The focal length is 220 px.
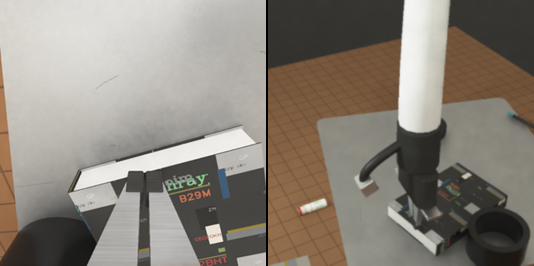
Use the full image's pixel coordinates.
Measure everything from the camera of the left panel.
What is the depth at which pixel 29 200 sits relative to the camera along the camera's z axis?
0.589ft

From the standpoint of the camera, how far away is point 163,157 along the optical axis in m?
0.144

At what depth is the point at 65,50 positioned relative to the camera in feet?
0.425

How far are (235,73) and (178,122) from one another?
1.83 inches

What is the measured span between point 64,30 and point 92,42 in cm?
1.7

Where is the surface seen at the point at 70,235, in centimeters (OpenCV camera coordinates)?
(-4.9, 8.1, 17.1)

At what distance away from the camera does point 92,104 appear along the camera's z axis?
14.3 cm

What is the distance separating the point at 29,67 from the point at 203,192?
0.437 ft

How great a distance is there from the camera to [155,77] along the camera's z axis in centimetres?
13.3

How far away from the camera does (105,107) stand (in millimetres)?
143

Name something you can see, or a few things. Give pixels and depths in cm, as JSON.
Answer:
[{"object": "book", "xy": [199, 192], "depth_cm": 13.5}]

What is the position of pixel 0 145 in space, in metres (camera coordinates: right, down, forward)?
(-0.095, 0.009, 0.159)

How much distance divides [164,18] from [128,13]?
0.066 feet

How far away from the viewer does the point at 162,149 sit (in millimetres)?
153

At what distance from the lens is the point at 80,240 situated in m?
0.171
